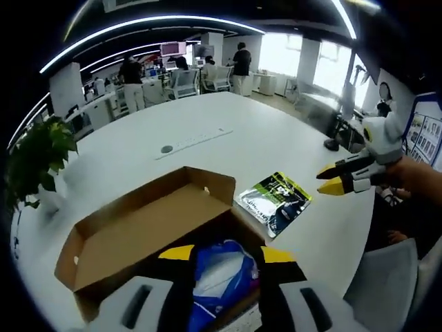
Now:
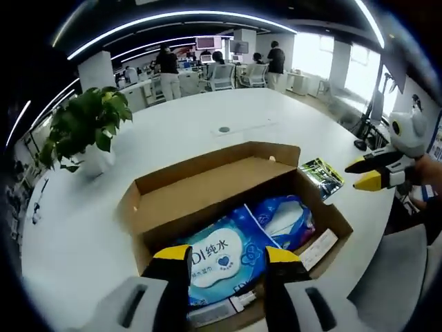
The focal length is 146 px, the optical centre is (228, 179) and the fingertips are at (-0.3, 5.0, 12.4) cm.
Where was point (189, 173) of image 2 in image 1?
[128, 209]
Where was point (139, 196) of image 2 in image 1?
[81, 243]
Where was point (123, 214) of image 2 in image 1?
[61, 269]
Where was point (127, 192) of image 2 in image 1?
[67, 241]
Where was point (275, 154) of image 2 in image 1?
[209, 185]
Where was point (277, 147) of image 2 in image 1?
[210, 176]
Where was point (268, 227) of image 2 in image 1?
[199, 283]
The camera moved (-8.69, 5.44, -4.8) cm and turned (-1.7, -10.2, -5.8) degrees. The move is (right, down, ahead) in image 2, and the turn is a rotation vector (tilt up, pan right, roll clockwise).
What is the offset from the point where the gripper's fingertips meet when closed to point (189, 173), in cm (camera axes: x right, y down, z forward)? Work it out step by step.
Same point in image 1: (128, 209)
Lens distortion: too large to triangulate
Estimated depth ≈ 31.8 cm
Right of the camera = (x − centre x) × depth ÷ focal length = (189 − 228) × 31.8 ÷ 146 = -8.5 cm
Down from the camera = (y − centre y) × depth ÷ focal length = (173 − 179) × 31.8 ÷ 146 = -1.3 cm
From the fingertips = (right, down, depth) − fingertips = (-8.5, -1.3, 31.8) − (-0.3, 5.0, 12.4) = (-8.2, -6.3, 19.4) cm
Between the fingers? no
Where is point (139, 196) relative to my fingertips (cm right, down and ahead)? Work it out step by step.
Same point in image 1: (81, 243)
Lens distortion: too large to triangulate
Estimated depth ≈ 26.2 cm
Right of the camera ≈ -18.5 cm
Down from the camera ≈ 3.5 cm
From the fingertips = (right, down, depth) − fingertips = (-18.5, 3.5, 26.2) − (-0.3, 5.0, 12.4) = (-18.2, -1.5, 13.8) cm
Between the fingers? no
